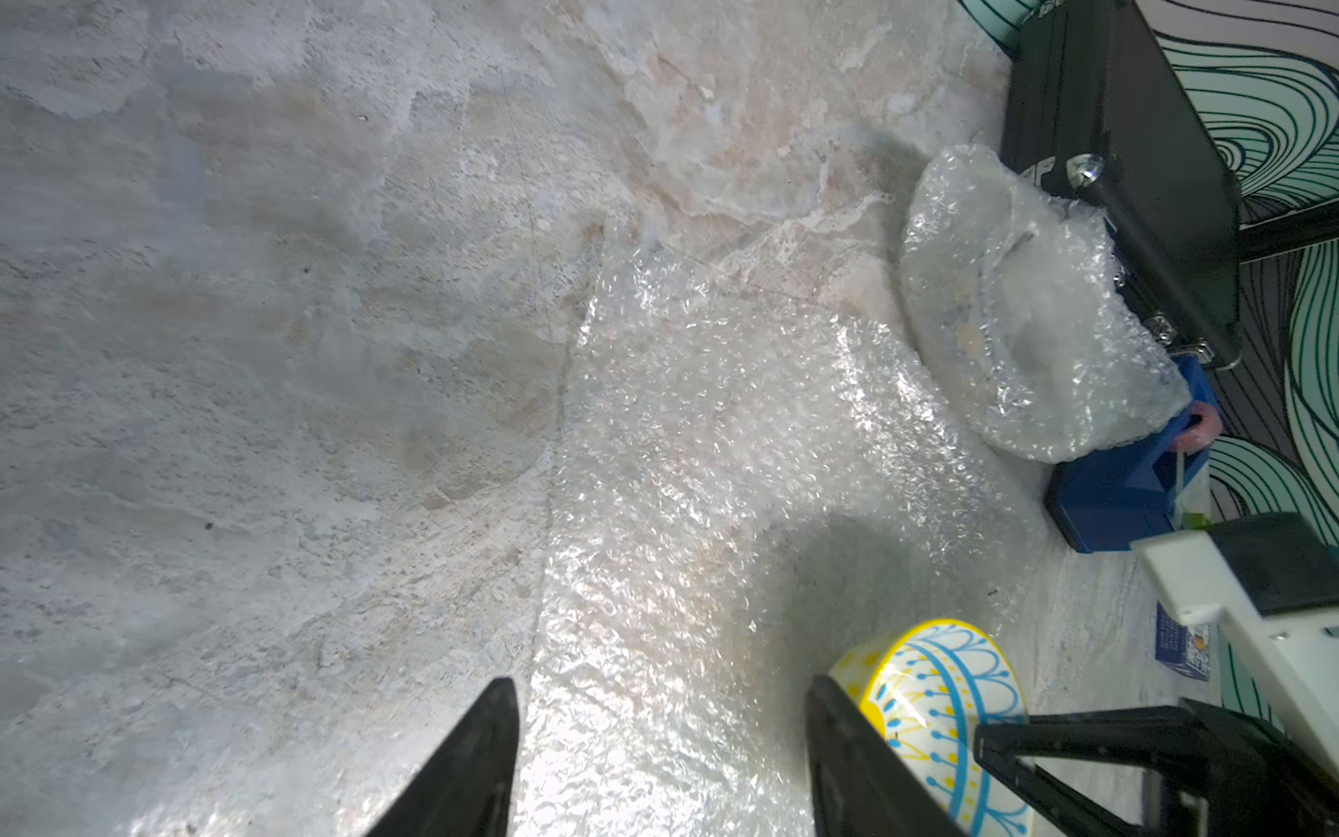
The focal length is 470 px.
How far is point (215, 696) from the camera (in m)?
0.144
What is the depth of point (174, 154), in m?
0.150
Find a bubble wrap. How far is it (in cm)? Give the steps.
Pixel: (1039, 353)
Opposite edges: (945, 151), (1093, 449)
Size in the image = √((1093 - 945)² + (449 - 151)²) = 333 px
True size ≈ 17.2 cm
Depth = focal length · true size / size in the image = 470 · 17.2 / 333 = 24.3 cm
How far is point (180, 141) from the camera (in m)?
0.151
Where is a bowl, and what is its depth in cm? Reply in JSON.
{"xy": [932, 681], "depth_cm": 24.0}
